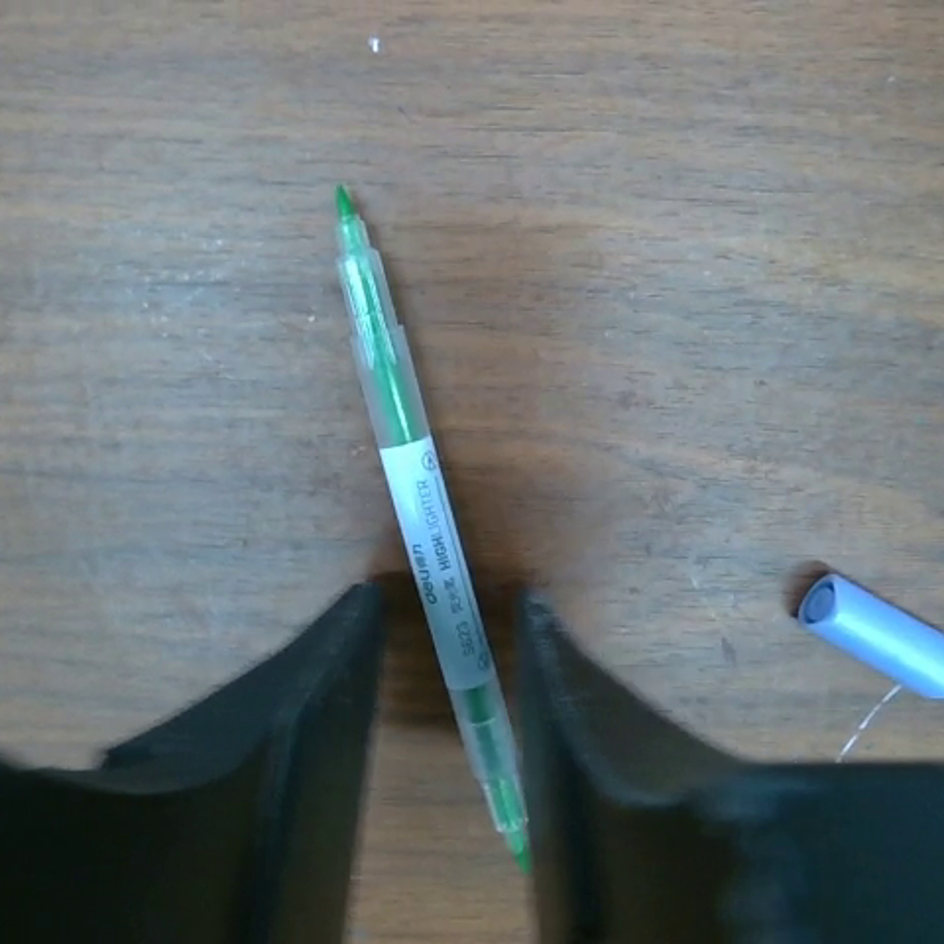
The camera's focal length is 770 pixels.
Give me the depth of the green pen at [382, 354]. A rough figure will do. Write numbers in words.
thirteen centimetres
